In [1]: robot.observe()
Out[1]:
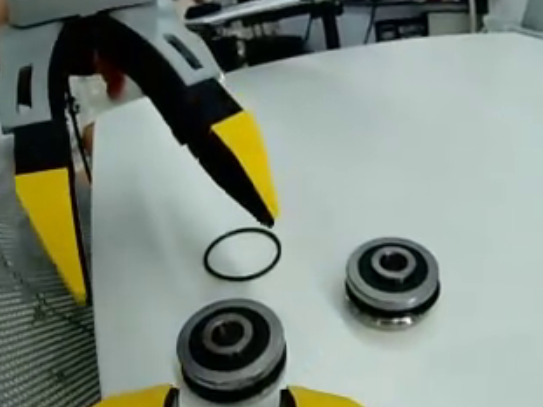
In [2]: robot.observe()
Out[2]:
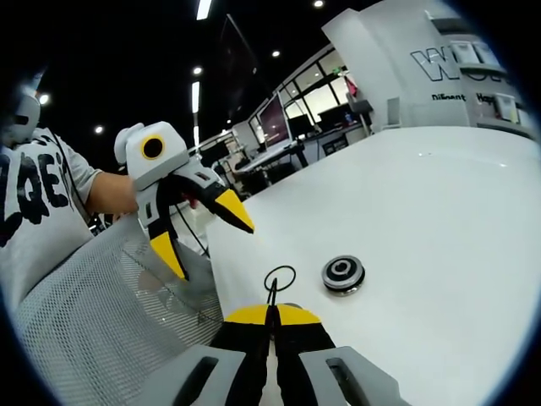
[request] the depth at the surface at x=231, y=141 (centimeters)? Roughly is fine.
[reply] approximately 453 centimetres
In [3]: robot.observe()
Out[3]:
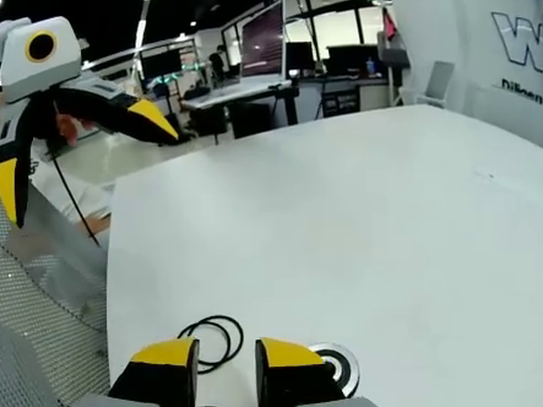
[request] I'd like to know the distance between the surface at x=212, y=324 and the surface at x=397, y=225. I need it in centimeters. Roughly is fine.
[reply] approximately 22 centimetres
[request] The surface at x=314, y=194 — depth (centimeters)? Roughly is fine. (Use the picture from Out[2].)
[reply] approximately 42 centimetres
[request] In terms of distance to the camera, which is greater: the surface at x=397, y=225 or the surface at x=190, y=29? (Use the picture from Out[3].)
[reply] the surface at x=190, y=29
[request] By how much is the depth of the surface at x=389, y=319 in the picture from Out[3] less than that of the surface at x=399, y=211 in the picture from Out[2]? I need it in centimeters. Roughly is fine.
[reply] 5 centimetres
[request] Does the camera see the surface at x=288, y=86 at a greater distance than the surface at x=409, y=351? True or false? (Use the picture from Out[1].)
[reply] true
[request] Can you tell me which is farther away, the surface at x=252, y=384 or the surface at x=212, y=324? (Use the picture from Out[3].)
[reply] the surface at x=212, y=324
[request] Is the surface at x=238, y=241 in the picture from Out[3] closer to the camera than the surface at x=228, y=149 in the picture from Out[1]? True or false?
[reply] false
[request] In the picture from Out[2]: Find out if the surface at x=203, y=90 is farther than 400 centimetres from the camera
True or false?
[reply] false
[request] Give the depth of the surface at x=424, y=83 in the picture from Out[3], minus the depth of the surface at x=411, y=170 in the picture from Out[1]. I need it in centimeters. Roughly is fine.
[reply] 158 centimetres
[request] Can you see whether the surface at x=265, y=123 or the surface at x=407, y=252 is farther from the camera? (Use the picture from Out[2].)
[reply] the surface at x=265, y=123
